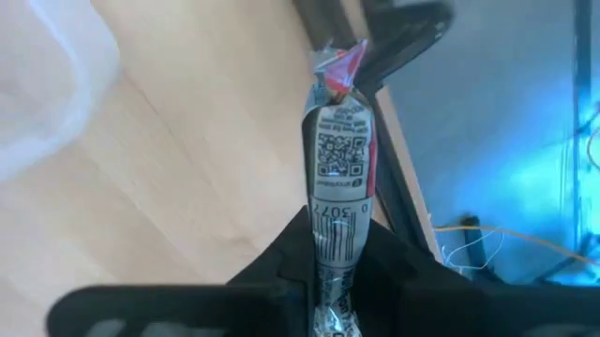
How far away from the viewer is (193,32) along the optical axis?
16.6 centimetres

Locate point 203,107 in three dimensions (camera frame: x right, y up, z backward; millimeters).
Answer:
(-57, 37, -183)

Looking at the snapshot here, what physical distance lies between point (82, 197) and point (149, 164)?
1.75 inches

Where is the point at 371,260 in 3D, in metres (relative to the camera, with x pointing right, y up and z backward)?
(0.017, -0.022, -0.071)

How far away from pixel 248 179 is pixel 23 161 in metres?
0.13

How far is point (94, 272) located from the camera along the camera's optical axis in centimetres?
20.5

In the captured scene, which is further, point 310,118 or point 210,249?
point 210,249

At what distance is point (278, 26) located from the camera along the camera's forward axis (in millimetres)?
177

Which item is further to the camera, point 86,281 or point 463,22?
point 463,22

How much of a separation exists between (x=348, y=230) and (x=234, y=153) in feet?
0.47

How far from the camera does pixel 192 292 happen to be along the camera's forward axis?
0.03 metres

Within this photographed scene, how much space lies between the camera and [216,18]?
166mm

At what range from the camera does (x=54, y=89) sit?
0.16m

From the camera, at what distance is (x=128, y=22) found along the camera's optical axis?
0.513 ft

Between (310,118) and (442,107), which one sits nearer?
(310,118)

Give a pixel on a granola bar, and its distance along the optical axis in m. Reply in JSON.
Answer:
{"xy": [339, 215], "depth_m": 0.068}

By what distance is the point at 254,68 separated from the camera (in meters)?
0.18

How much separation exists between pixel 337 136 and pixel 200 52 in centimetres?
13.8
